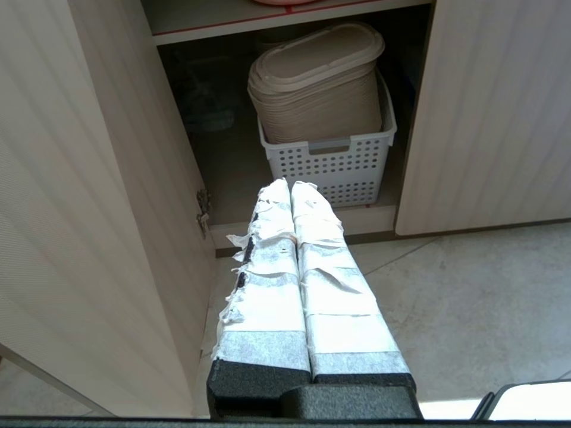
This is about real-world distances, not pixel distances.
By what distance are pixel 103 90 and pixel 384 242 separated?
685 millimetres

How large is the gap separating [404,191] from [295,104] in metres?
0.267

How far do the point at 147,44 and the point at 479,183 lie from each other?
637mm

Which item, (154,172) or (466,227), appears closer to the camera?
(154,172)

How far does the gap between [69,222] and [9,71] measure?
143mm

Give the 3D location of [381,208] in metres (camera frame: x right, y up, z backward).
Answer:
(0.202, 0.011, -0.840)

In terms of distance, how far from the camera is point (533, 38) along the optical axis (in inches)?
21.41

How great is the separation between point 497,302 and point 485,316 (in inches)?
1.76

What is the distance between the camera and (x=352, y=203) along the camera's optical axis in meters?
0.893

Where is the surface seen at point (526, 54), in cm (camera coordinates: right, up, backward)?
(33.5, 22.2, -56.2)

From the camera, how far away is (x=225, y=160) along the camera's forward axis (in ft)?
3.377

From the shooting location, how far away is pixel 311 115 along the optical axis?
28.66 inches

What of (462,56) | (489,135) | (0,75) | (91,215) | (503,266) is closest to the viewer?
(0,75)

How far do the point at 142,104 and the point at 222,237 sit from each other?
15.97 inches

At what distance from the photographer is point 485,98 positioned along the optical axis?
0.612 m

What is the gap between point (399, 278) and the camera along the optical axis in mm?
850

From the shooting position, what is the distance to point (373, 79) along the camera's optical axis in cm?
73.6

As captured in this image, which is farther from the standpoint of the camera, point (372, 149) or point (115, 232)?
point (372, 149)

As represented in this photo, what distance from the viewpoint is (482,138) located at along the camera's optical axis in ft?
2.214

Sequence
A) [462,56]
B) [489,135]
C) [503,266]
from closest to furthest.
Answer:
1. [462,56]
2. [489,135]
3. [503,266]

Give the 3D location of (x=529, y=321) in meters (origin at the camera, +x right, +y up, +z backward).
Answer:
(0.463, -0.206, -0.762)

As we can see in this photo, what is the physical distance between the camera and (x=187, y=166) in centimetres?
72.1
